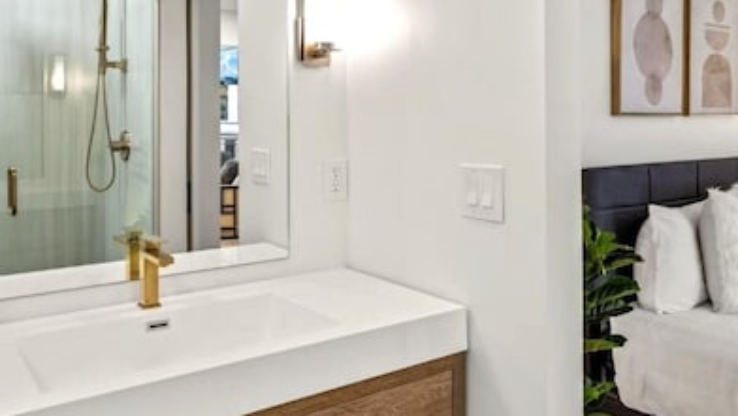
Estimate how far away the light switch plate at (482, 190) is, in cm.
152.3
